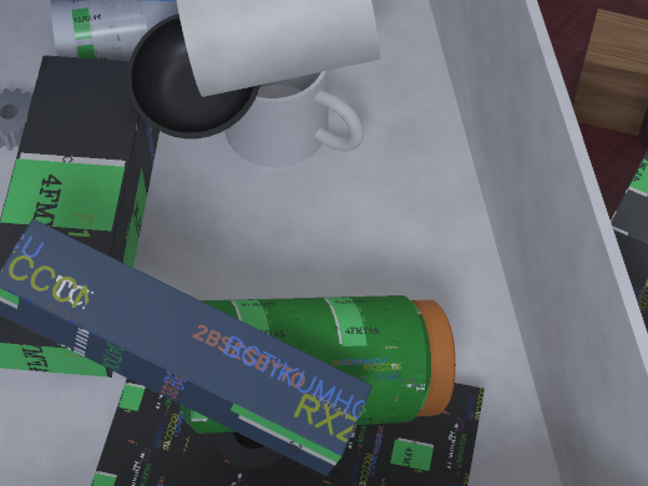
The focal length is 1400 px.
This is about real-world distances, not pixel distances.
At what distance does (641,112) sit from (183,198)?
1.087ft

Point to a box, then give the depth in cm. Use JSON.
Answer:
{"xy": [71, 190], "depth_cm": 89.8}

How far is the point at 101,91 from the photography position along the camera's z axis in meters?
0.942

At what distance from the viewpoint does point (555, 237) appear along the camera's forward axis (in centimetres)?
80.3

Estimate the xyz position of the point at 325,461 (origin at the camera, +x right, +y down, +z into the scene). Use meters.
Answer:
(0.001, 0.113, 0.724)

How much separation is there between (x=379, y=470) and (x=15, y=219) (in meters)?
0.278

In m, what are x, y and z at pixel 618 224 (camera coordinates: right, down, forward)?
(0.167, -0.010, 0.793)

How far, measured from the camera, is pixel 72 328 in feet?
2.337

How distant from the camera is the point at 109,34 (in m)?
1.007

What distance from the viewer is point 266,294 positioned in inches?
37.09

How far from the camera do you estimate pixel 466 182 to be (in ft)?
3.255

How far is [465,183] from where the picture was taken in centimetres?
99.2

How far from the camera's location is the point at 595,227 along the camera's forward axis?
2.364 feet

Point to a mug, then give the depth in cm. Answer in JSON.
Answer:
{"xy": [276, 11], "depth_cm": 81.6}

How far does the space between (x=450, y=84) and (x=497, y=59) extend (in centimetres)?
15.8
